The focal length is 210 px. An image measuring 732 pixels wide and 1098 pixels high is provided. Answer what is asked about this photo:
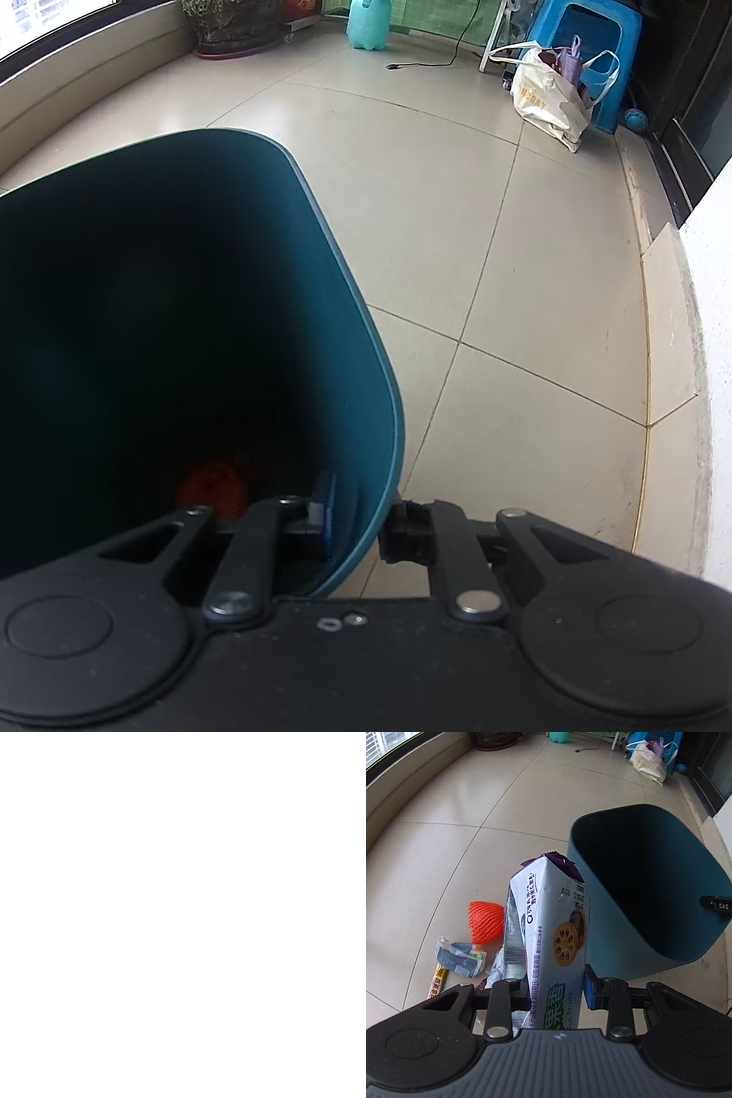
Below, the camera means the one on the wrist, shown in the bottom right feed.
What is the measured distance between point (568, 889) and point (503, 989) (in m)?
0.067

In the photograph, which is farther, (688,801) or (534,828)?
(688,801)

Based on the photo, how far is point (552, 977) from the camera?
0.365 feet

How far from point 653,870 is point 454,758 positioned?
1229mm

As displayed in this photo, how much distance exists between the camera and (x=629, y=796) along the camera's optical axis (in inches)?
31.26

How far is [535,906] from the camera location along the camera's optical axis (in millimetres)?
113

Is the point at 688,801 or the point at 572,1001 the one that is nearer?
the point at 572,1001

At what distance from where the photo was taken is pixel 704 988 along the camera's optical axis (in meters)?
0.449

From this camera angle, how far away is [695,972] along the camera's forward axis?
46.9cm

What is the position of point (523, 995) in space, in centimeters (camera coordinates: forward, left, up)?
(9.6, 1.3, -3.8)

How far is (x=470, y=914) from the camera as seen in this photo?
1.491 ft

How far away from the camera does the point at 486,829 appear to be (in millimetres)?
634

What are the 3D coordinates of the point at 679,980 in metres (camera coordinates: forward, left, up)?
(0.457, -0.339, -0.172)

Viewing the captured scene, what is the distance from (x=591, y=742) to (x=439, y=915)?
1492 millimetres

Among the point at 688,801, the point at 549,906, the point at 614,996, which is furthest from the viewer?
the point at 688,801

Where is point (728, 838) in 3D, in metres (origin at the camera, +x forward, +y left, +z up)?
(0.556, -0.695, 0.304)

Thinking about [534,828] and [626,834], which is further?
[534,828]

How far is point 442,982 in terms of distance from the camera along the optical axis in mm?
422

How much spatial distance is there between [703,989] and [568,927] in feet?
1.865

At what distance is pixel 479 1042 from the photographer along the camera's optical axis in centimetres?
5.4

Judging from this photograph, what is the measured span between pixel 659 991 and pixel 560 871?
84mm

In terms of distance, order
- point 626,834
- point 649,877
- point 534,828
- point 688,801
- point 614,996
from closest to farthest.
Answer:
point 614,996 → point 626,834 → point 649,877 → point 534,828 → point 688,801

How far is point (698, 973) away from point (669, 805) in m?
0.808
